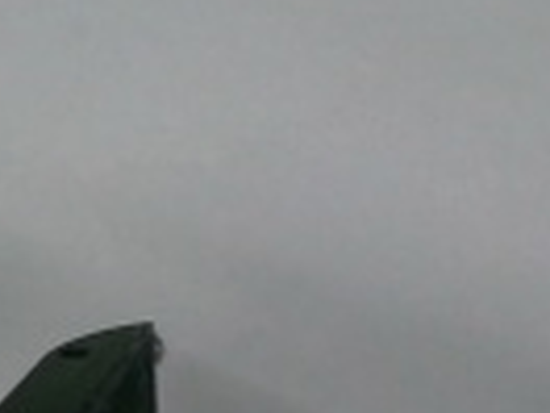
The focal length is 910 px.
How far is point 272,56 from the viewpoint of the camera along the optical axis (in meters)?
0.154

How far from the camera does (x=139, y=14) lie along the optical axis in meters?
0.161

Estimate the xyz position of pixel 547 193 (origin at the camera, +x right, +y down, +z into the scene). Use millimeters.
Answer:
(41, -2, 133)

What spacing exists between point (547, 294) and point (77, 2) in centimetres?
9.5

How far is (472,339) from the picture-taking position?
119 millimetres

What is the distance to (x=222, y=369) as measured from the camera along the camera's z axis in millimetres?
119

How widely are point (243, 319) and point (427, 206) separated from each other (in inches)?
1.27

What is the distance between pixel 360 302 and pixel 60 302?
0.136ft

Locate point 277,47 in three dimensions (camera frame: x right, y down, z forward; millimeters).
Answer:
(1, -26, 154)

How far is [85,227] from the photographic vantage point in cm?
13.5

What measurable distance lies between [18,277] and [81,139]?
0.026 m

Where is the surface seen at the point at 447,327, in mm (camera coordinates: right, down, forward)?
(24, 16, 121)

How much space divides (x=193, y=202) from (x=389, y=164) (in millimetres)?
30

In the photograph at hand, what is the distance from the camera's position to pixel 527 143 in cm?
13.9

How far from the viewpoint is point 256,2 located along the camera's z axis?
6.36 inches

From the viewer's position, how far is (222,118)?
0.478 feet

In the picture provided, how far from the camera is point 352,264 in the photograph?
0.128 m
